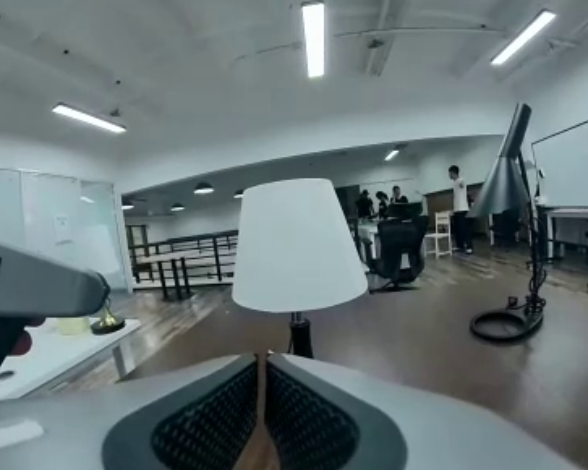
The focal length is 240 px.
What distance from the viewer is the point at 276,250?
1.012ft

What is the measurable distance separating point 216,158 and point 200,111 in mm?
945

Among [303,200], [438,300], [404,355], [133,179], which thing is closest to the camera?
[303,200]

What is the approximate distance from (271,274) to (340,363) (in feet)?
0.940

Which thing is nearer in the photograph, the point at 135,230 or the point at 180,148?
the point at 180,148

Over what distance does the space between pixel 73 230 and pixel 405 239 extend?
4.769 metres

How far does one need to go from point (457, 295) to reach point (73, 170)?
512.9cm

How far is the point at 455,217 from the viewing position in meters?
4.272

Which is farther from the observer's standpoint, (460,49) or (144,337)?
(460,49)

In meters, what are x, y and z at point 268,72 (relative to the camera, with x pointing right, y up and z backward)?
(-0.359, 2.539, -3.407)

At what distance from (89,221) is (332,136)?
14.732ft

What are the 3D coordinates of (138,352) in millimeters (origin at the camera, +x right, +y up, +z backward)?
(-1316, -1017, -1735)

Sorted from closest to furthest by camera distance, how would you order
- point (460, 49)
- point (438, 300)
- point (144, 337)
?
point (438, 300)
point (144, 337)
point (460, 49)

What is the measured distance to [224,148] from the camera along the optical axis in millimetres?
3959

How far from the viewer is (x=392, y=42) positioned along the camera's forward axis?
2714 millimetres

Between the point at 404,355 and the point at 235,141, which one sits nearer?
the point at 404,355

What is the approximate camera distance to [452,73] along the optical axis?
340.7 centimetres

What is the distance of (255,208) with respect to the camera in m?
0.327

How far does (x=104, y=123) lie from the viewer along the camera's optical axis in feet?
8.952

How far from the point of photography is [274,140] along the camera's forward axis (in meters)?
3.874

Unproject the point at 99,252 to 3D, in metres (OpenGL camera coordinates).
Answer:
(-0.625, -0.054, -0.651)

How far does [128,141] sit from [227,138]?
2157 mm

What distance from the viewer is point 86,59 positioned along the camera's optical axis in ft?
6.970
